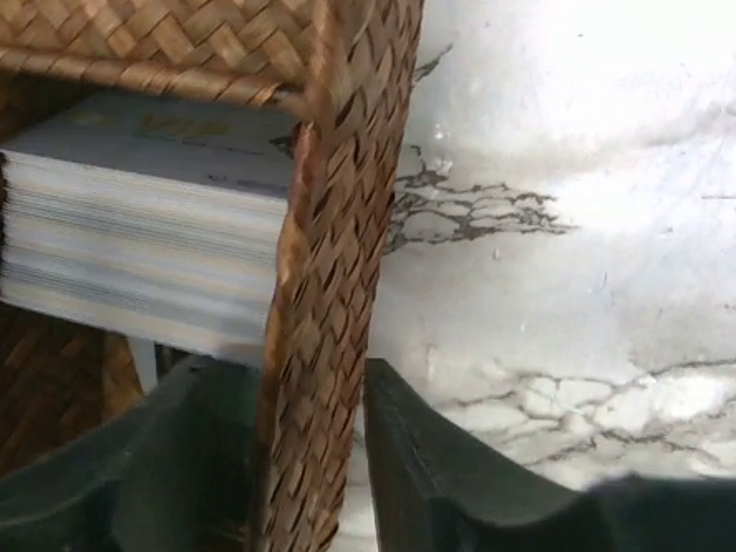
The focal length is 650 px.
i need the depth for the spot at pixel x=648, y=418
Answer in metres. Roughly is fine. 0.19 metres
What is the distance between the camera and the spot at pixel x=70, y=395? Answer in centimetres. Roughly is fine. 21 centimetres
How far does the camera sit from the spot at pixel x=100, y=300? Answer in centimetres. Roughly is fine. 16 centimetres
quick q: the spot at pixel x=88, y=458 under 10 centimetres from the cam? yes
